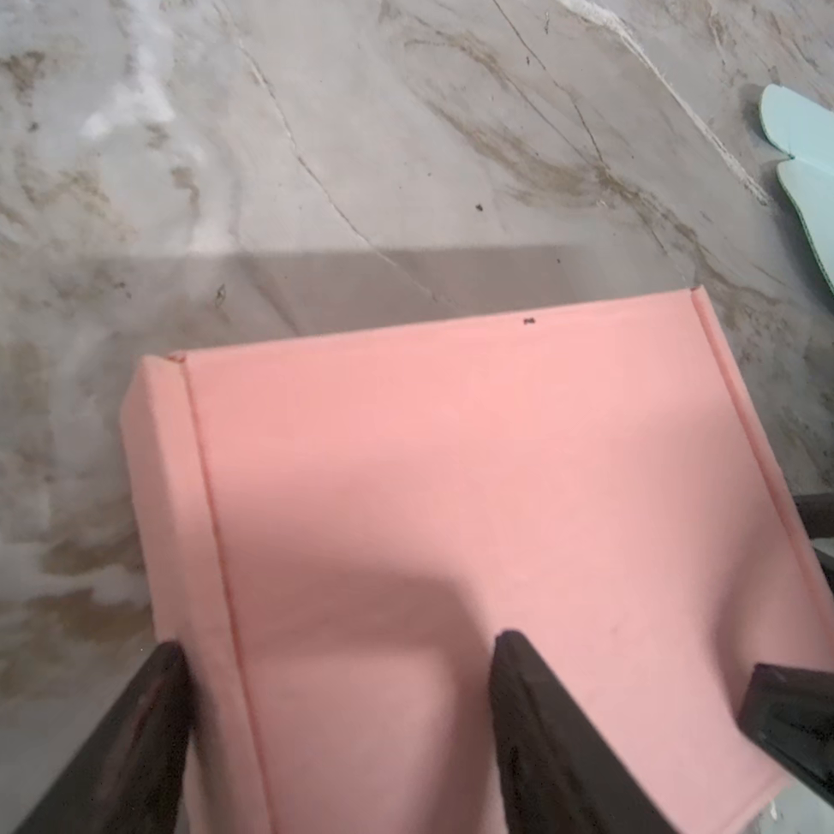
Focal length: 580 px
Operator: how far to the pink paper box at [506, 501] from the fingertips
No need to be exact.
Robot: ~0.04 m
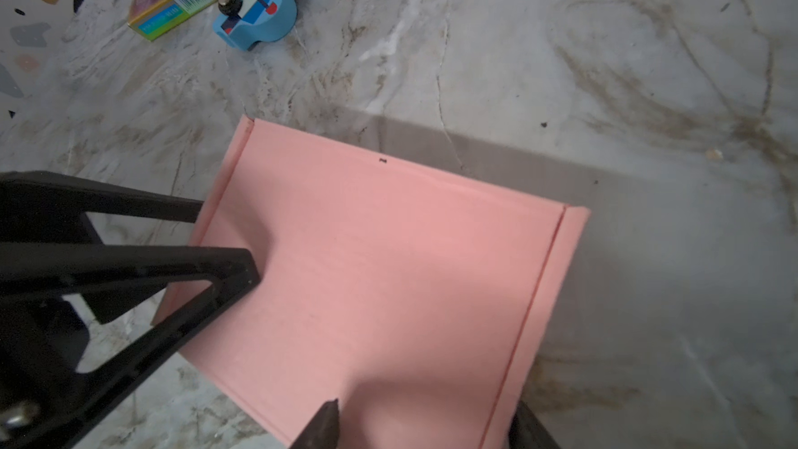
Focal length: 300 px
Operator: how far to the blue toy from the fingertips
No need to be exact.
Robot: ~0.26 m
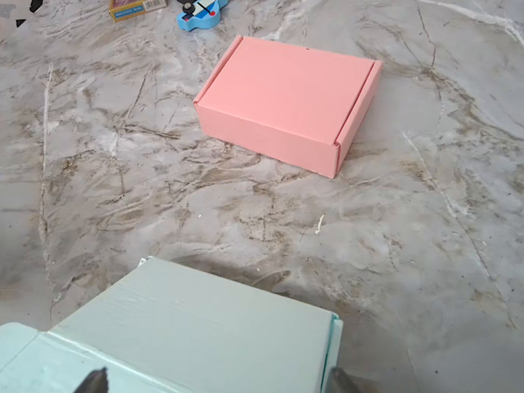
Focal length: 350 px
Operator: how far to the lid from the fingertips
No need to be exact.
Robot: ~0.11 m
